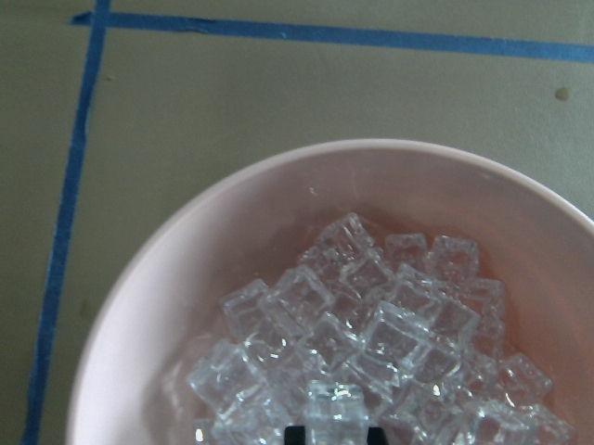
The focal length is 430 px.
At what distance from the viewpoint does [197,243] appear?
163 millimetres

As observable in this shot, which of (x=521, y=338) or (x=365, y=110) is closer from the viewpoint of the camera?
(x=521, y=338)

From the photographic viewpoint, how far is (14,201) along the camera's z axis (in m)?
0.25

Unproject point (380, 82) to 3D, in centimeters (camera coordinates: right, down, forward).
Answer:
(4.8, -8.1, 25.0)

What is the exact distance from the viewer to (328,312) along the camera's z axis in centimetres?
19.4

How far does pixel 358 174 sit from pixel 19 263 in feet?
0.68

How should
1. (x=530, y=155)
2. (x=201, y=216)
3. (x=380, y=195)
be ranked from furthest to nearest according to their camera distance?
(x=530, y=155)
(x=380, y=195)
(x=201, y=216)

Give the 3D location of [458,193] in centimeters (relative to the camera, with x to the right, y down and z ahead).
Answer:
(6.1, -1.1, 16.3)

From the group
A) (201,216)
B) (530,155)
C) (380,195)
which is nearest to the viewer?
(201,216)

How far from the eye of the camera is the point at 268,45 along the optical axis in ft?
0.84

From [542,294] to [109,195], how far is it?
8.96 inches

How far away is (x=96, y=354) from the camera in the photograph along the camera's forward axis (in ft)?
0.48

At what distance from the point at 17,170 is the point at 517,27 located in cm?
30.7

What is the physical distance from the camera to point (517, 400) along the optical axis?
0.19 m

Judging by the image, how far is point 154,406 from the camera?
0.18 m

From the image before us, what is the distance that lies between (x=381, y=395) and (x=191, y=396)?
85 millimetres

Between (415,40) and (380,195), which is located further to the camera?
(415,40)

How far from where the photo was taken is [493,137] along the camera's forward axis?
24.3 centimetres

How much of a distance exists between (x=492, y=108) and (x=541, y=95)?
0.03 meters

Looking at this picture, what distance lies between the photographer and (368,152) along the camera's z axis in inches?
5.87

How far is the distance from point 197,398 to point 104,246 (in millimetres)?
106

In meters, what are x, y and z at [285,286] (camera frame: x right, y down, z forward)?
(-0.006, 0.030, 0.199)

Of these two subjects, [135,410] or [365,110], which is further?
[365,110]
